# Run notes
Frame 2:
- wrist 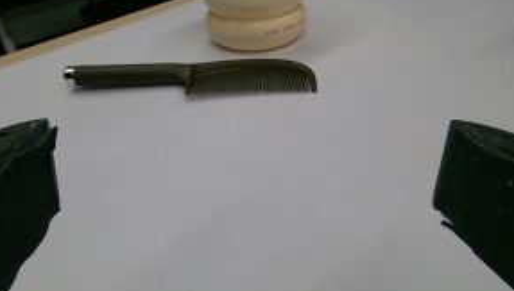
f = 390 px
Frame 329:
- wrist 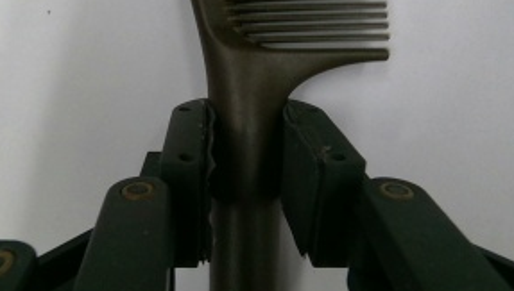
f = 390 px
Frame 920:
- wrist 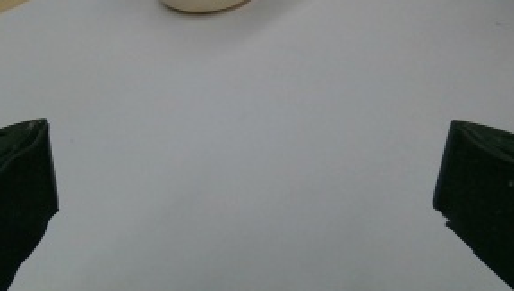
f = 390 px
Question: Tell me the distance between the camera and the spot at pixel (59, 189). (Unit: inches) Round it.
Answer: Roughly 8 inches.

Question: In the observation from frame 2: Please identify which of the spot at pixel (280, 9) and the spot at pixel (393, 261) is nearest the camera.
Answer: I'd say the spot at pixel (393, 261).

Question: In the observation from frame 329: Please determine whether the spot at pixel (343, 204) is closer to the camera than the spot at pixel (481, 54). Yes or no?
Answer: yes

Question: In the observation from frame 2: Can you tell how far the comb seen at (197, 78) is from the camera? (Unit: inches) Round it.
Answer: Estimated at 13 inches.

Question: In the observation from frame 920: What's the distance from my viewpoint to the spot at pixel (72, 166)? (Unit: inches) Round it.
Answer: Maybe 9 inches.

